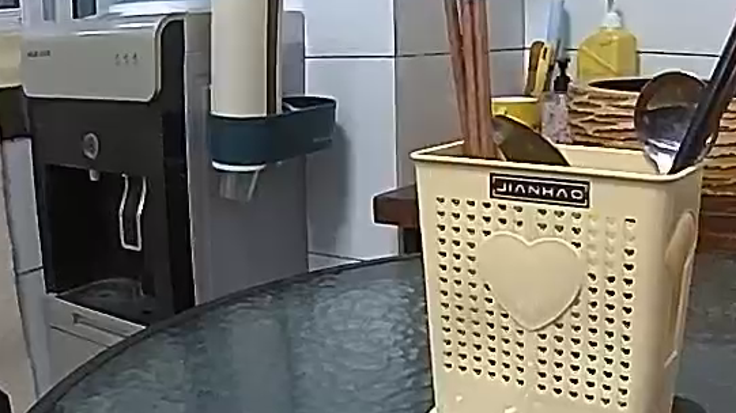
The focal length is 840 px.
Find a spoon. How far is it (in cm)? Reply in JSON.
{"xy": [668, 98], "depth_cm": 40.9}
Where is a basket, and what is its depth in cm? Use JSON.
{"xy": [555, 276], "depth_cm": 40.7}
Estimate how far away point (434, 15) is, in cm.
120.0
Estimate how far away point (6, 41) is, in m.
1.103
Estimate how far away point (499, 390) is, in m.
0.444
